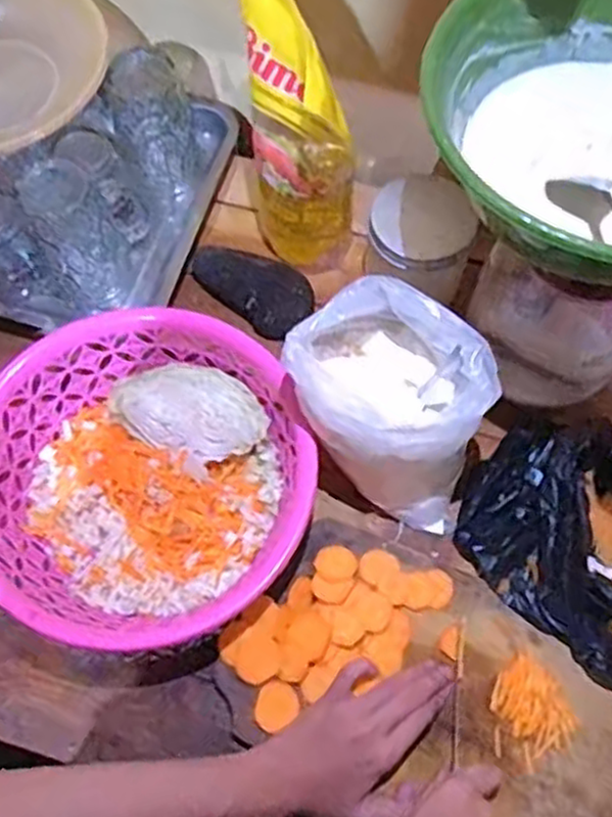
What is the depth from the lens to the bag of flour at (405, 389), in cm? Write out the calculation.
Edges: (286, 336), (468, 449)
Actual size across the line of sight ≈ 16.0 cm
Size in the image = sqrt((468 - 286)^2 + (449 - 336)^2) = 214 px
Focal length ≈ 750 px
Distance from the camera = focal length * actual size / size in the image = 750 * 16.0 / 214 = 56.1 cm
